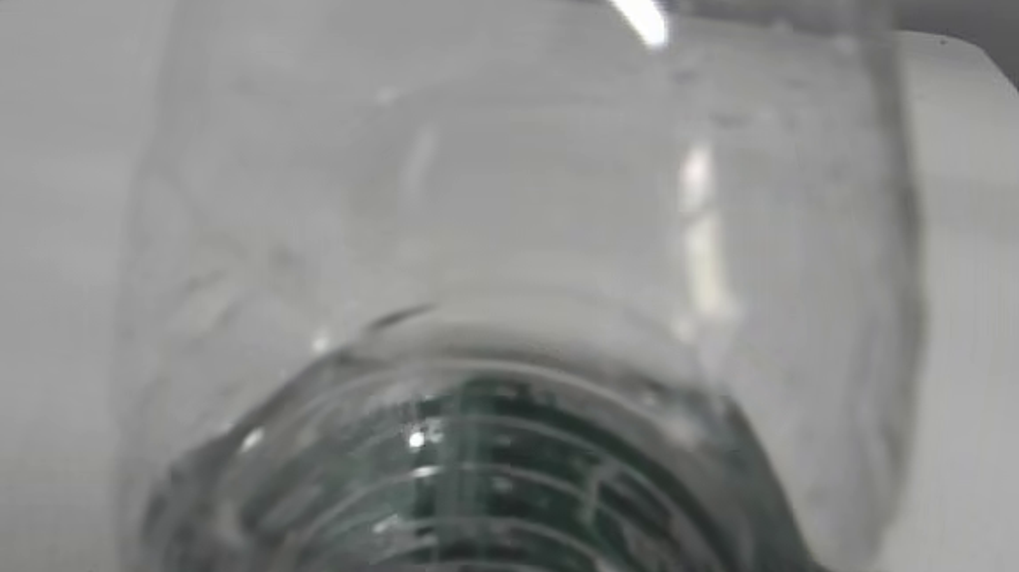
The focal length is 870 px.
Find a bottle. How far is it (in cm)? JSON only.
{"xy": [521, 306], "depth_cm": 27.5}
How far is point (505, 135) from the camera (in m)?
0.391
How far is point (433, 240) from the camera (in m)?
0.306
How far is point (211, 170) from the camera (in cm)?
33.8
